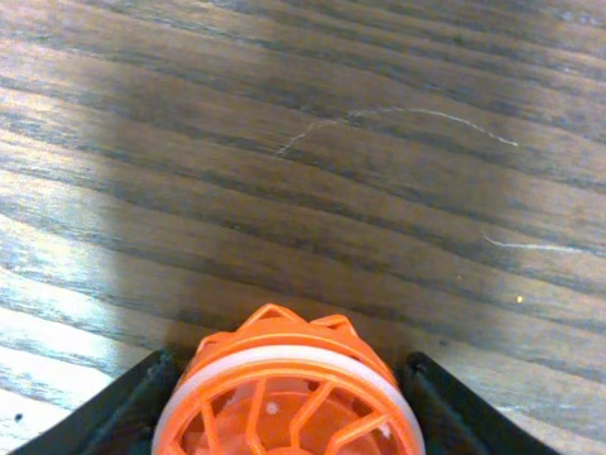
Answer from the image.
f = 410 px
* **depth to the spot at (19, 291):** 9 centimetres.
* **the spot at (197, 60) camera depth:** 8 centimetres.
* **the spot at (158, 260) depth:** 9 centimetres.
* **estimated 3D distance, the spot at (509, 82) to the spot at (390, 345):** 6 centimetres.
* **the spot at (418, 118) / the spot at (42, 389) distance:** 11 centimetres.
